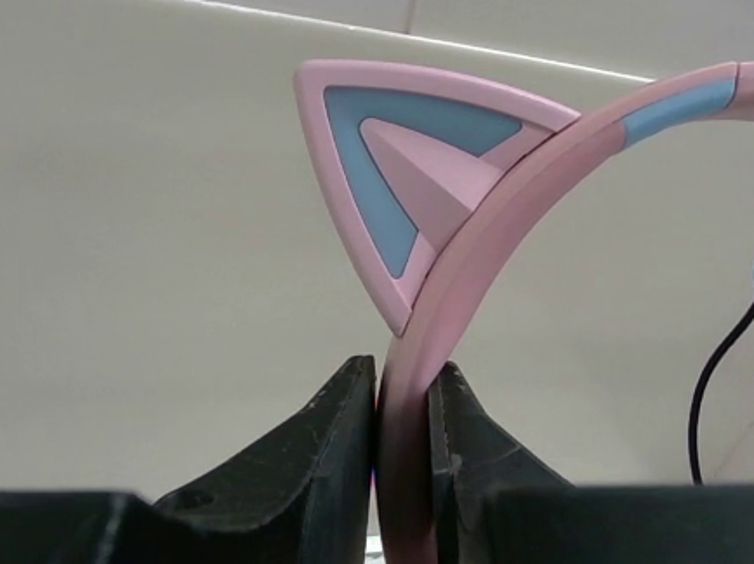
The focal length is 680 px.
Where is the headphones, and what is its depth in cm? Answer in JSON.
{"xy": [438, 163], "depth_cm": 13.4}
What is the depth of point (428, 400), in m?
0.127
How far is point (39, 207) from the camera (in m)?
0.445
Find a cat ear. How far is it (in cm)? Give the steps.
Position in the image: (410, 143)
Opposite edges: (299, 71), (472, 211)
Size in pixels = √((472 − 299)² + (211 − 71)²) = 223 px
True size ≈ 4.4 cm
Distance = focal length × true size / size in pixels = 680 × 4.4 / 223 = 13.4 cm
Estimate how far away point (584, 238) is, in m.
0.586
